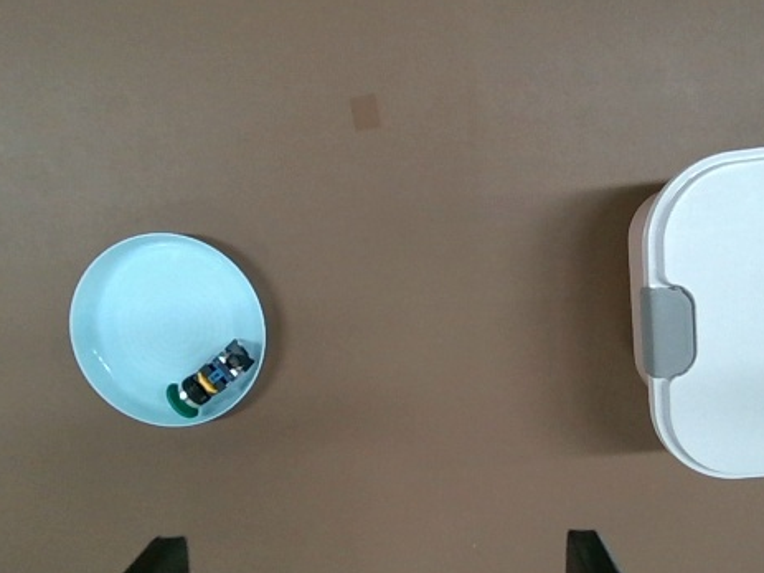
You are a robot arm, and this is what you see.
Width-wise, the blue plate comes in at 18.5 cm.
From the viewpoint of this photo, the blue plate is 60.4 cm away.
